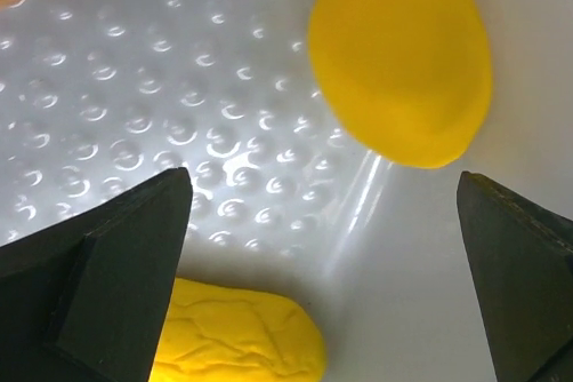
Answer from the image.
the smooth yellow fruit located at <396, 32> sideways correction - Right by 2.4 centimeters
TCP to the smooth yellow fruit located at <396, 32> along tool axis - 4.1 centimeters
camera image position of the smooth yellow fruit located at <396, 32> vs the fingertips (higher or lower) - Higher
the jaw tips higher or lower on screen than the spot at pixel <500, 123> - Lower
